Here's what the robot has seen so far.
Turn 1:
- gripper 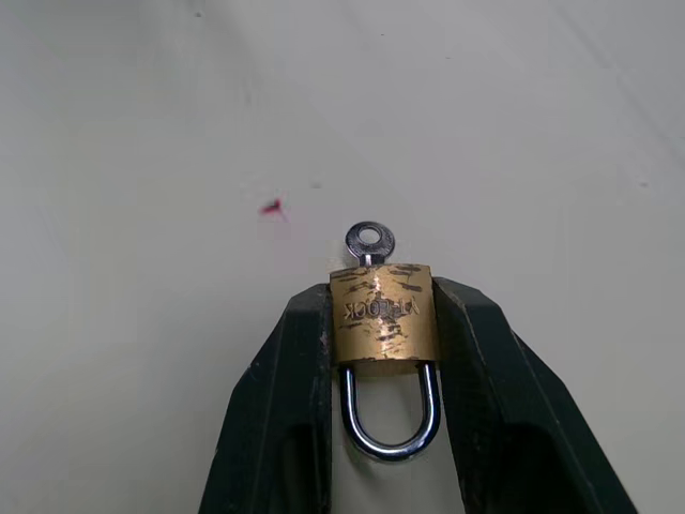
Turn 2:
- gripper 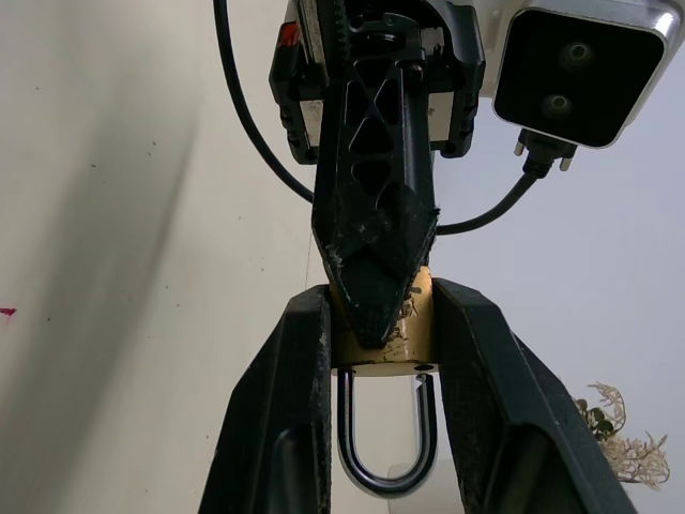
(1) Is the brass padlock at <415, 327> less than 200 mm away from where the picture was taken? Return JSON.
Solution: {"value": true}
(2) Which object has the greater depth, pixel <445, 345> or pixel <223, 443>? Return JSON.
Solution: {"value": "pixel <445, 345>"}
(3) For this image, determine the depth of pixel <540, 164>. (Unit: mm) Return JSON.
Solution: {"value_mm": 171}
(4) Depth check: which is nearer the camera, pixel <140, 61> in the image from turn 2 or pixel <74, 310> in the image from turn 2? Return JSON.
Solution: {"value": "pixel <74, 310> in the image from turn 2"}
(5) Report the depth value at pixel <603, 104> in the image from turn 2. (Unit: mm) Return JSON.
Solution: {"value_mm": 129}
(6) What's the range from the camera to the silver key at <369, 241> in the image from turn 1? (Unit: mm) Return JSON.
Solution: {"value_mm": 112}
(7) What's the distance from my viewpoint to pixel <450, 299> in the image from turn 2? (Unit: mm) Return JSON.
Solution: {"value_mm": 83}
